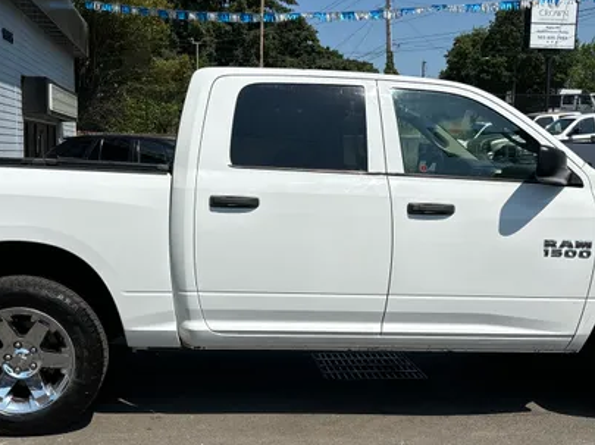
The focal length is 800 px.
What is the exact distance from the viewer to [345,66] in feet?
253

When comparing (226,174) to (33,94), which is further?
(33,94)

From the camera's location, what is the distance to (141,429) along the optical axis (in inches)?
181

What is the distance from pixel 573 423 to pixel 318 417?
60.2 inches

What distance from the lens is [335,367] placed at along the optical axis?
5872mm

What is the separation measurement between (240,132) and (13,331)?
166cm

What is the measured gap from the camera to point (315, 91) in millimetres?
4560

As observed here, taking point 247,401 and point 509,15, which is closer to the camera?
point 247,401

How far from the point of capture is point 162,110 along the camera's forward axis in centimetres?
3943

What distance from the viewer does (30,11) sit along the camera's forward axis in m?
18.2

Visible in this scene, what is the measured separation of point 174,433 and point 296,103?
2005 millimetres

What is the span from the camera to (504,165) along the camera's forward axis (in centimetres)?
462

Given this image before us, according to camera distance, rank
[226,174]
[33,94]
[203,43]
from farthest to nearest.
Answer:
[203,43]
[33,94]
[226,174]

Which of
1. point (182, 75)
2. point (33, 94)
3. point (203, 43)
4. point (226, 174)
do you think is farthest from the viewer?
point (203, 43)

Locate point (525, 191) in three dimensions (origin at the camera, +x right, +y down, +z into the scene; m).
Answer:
(1.27, -0.17, 4.51)

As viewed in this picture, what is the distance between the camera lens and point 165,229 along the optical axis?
4.36m

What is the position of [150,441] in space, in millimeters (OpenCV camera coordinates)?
(-824, 1227, 4424)

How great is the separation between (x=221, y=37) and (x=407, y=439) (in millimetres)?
56576

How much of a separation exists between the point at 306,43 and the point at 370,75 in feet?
209

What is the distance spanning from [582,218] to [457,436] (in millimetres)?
1426

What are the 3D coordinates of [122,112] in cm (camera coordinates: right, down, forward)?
(-792, -497, 3660)

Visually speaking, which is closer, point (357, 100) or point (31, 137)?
point (357, 100)

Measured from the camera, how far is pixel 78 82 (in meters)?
35.6
